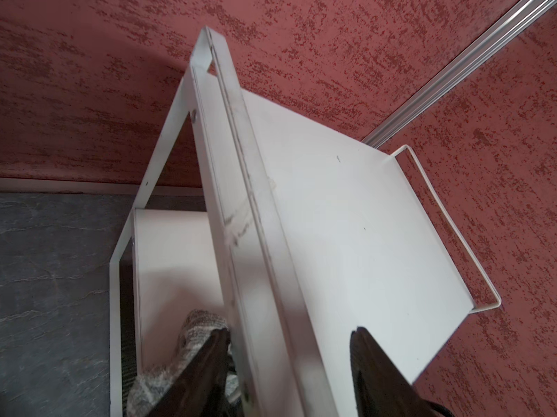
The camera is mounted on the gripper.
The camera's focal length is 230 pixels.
Compared with the point at (347, 125), is the point at (54, 152) closer to the camera?
1) Yes 2) No
1) Yes
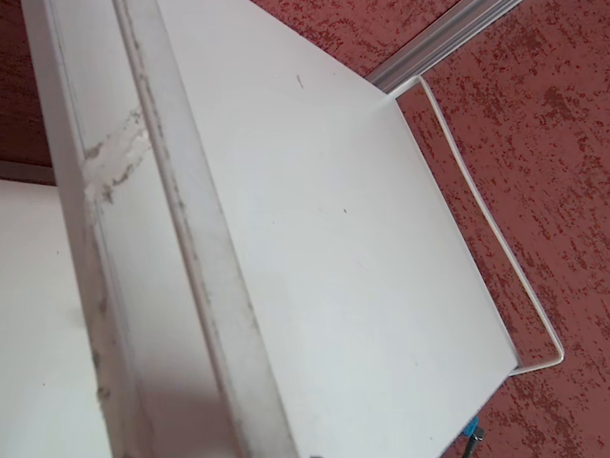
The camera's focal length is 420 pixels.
Compared with the point at (461, 23), is the point at (93, 149) closer to the camera?
1) Yes 2) No
1) Yes
